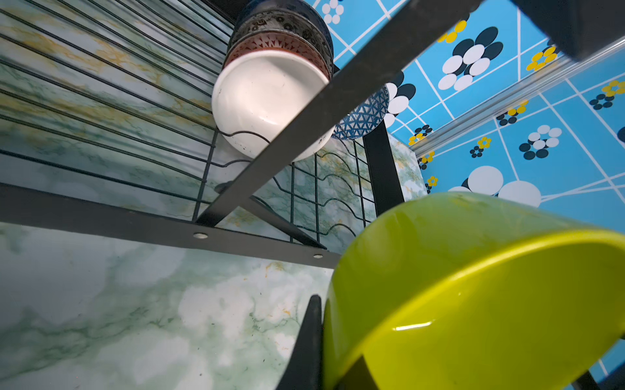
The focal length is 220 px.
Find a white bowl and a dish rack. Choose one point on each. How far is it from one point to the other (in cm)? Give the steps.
White bowl: pixel (268, 84), depth ≈ 23.2 cm
Dish rack: pixel (122, 164), depth ≈ 17.2 cm
Difference across the image ≈ 13.1 cm
Depth difference = 23.2 - 17.2 = 6.0 cm
Total distance = sqrt(difference across the image^2 + depth difference^2) = sqrt(13.1^2 + 6.0^2) = 14.4 cm
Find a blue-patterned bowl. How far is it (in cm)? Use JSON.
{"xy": [363, 119], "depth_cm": 37.0}
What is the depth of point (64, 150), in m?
0.15
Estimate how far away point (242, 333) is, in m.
0.18
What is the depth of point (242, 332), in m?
0.18
